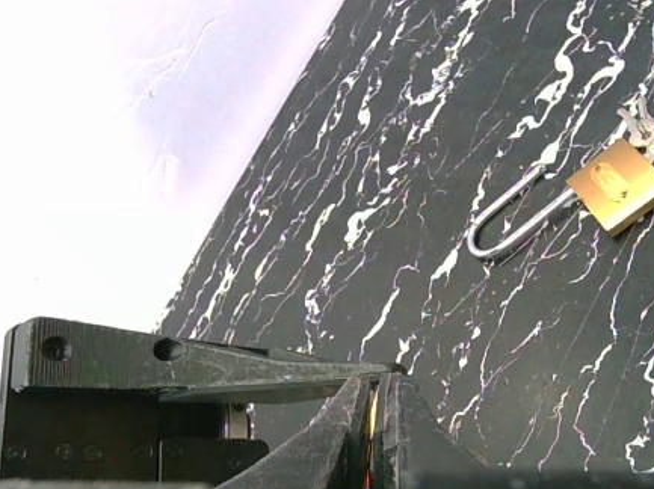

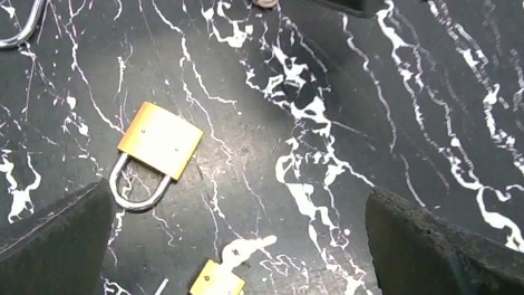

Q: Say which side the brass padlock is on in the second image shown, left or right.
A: left
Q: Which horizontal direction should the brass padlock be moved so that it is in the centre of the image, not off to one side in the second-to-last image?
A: left
